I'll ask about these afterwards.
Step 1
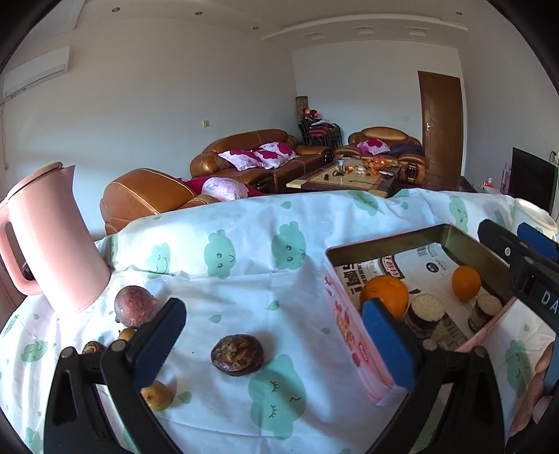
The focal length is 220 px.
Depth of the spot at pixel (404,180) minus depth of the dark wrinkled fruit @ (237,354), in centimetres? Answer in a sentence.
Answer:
The spot at pixel (404,180) is farther by 256 centimeters.
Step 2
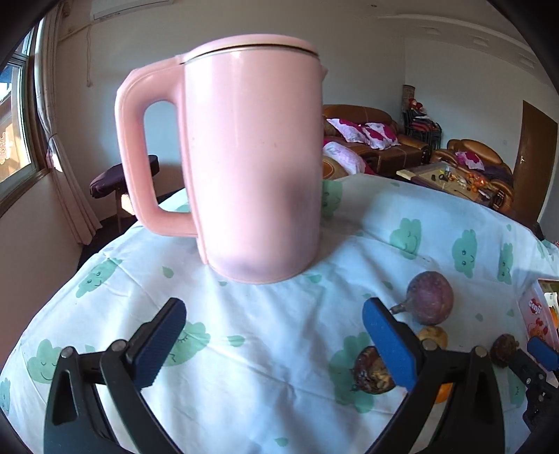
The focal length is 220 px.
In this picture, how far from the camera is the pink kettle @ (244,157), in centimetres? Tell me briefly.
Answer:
14 centimeters from the camera.
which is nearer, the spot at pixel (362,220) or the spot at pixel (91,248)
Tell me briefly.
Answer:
Looks like the spot at pixel (362,220).
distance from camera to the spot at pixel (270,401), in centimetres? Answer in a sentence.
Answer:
The camera is 11 centimeters from the spot at pixel (270,401).
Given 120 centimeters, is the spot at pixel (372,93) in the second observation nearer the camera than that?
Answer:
No.
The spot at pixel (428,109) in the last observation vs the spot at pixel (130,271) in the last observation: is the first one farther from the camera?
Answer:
Yes.
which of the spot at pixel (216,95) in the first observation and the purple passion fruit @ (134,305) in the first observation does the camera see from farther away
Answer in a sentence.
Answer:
It would be the spot at pixel (216,95) in the first observation.
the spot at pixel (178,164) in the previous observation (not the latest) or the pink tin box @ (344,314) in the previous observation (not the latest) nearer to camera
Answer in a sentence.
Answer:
Pretty sure it's the pink tin box @ (344,314) in the previous observation (not the latest).
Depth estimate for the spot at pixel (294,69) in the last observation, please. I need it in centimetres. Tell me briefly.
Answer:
Approximately 11 centimeters.
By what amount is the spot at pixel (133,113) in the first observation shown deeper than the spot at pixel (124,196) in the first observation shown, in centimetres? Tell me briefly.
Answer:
Estimated 60 centimeters.
